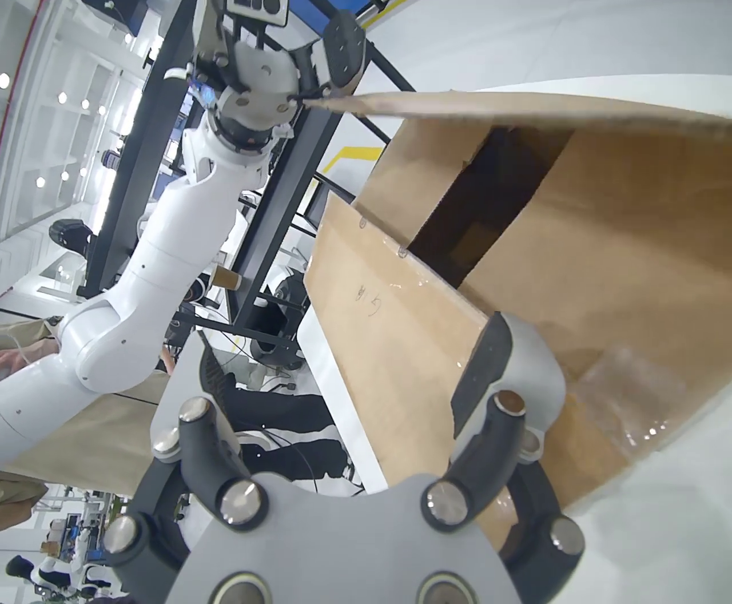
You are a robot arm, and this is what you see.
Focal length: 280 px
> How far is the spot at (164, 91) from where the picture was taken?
About 51.9 centimeters.
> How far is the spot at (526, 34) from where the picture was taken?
About 113.8 centimeters.
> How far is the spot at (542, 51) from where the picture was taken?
About 105.0 centimeters.
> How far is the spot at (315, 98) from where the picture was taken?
About 25.5 centimeters.
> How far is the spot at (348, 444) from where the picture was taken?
About 44.7 centimeters.
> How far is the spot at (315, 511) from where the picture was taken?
About 6.0 centimeters.
